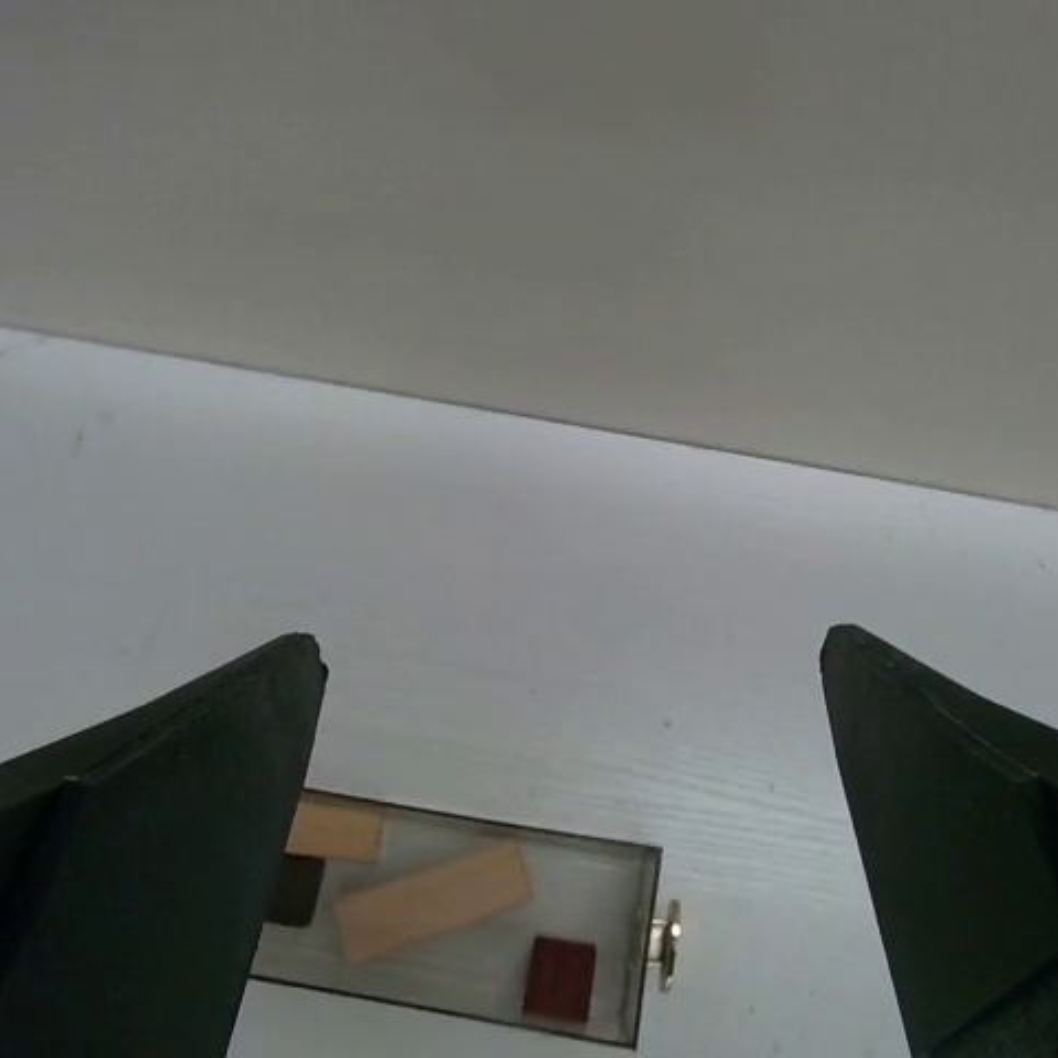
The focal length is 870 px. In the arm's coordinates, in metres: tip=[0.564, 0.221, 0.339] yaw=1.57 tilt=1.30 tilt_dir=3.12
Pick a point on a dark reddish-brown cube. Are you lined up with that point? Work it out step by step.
Dark reddish-brown cube: pixel (560, 964)
Where the gripper would land if lowered straight down: (561, 830)
Offset right in the picture ≈ 0.000 m
Offset up in the picture ≈ -0.060 m
Picture right, in the arm's axes = (cos(yaw), sin(yaw)) = (cos(1.57), sin(1.57)) = (0.001, 1.000)
Picture up, in the arm's axes = (-sin(yaw), cos(yaw)) = (-1.000, 0.001)
Move = offset right * picture right + offset up * picture up = 0.000 * (0.001, 1.000) + (-0.060) * (-1.000, 0.001) = (0.060, 0.000) m
Goal = tip + move = (0.564, 0.221) + (0.060, 0.000) = (0.624, 0.221) m
Distance to move = sqrt(0.060^2 + 0.000^2) = 0.060 m
Lined up (within 0.02 m)? 0.060 >= 0.02, so no
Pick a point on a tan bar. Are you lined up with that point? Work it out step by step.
Tan bar: pixel (477, 887)
Where the gripper would land if lowered straight down: (561, 830)
Offset right in the picture ≈ -0.040 m
Offset up in the picture ≈ -0.026 m
Picture right, in the arm's axes = (cos(yaw), sin(yaw)) = (cos(1.57), sin(1.57)) = (0.001, 1.000)
Picture up, in the arm's axes = (-sin(yaw), cos(yaw)) = (-1.000, 0.001)
Move = offset right * picture right + offset up * picture up = -0.040 * (0.001, 1.000) + (-0.026) * (-1.000, 0.001) = (0.026, -0.040) m
Goal = tip + move = (0.564, 0.221) + (0.026, -0.040) = (0.590, 0.181) m
Distance to move = sqrt(0.026^2 + (-0.040)^2) = 0.048 m
Lined up (within 0.02 m)? 0.048 >= 0.02, so no
